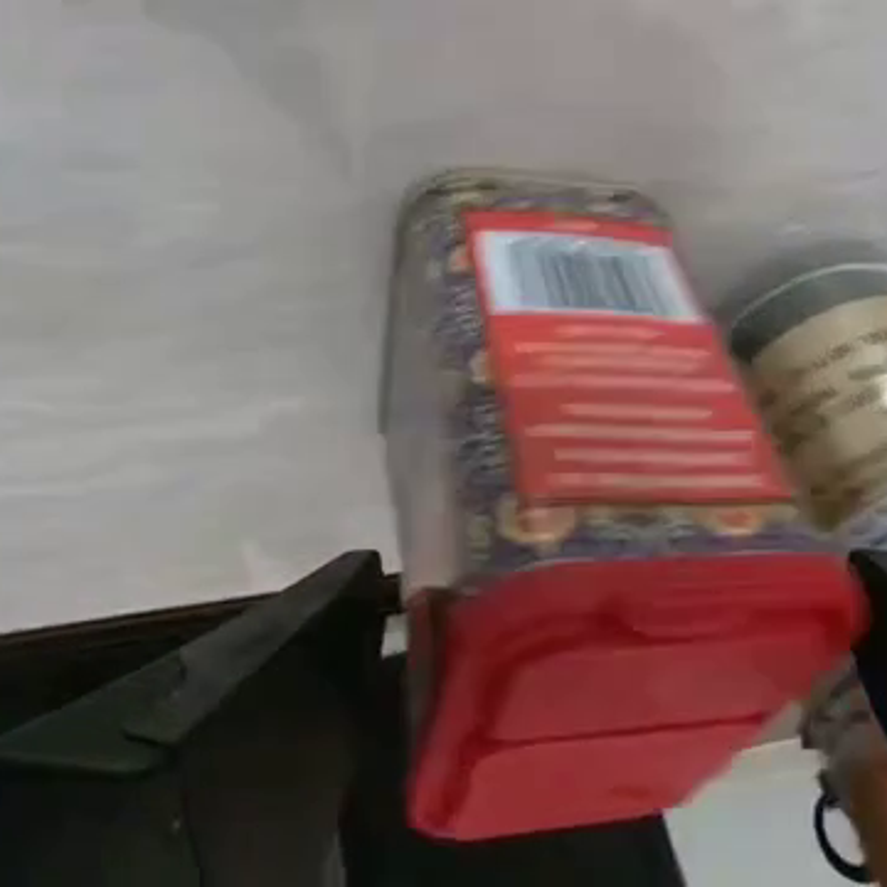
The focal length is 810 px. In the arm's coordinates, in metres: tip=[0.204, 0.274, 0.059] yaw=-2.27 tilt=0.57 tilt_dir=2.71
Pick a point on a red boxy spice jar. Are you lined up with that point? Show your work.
Red boxy spice jar: at (636, 602)
Spot straight below the gripper: (621, 582)
Gap right in the picture ~ -0.004 m
Gap up in the picture ~ 0.024 m, after correcting for the viewing angle (in raw pixels, the point is below the landing spot)
Picture right, in the arm's axes = (cos(yaw), sin(yaw)) = (cos(-2.27), sin(-2.27)) = (-0.644, -0.765)
Picture up, in the arm's axes = (-sin(yaw), cos(yaw)) = (0.765, -0.644)
Move = gap right * picture right + gap up * picture up = -0.004 * (-0.644, -0.765) + 0.024 * (0.765, -0.644) = (0.021, -0.012) m
Goal = tip + move = (0.204, 0.274) + (0.021, -0.012) = (0.225, 0.262) m
Distance to move = sqrt(0.021**2 + (-0.012)**2) = 0.024 m
Lined up (within 0.02 m)? 0.024 >= 0.02, so no
